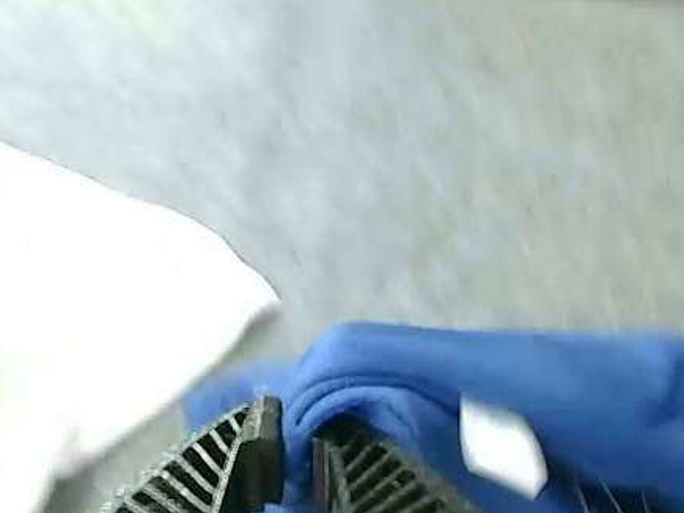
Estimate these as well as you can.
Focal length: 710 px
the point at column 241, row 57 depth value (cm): 42.8
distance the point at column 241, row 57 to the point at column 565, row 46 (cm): 19.0
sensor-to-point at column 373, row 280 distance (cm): 35.0
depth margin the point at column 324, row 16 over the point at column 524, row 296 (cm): 10.0
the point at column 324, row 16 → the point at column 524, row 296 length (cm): 21.7
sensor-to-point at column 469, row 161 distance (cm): 38.8
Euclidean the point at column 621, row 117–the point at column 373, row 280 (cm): 17.2
